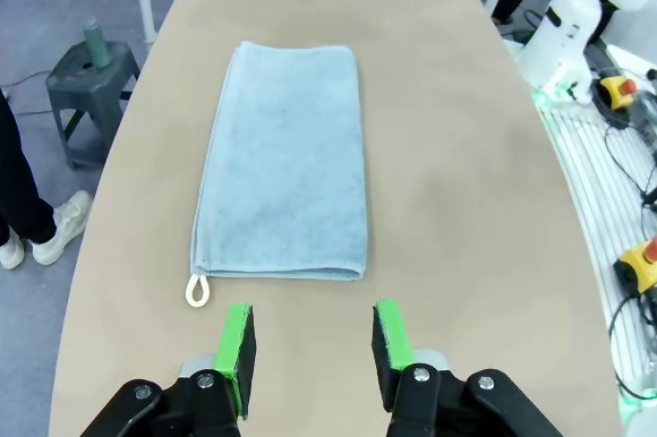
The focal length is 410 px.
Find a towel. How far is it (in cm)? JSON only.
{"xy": [284, 181], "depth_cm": 44.5}
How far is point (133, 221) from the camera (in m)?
0.40
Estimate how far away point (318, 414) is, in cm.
32.7
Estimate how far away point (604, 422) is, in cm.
33.3
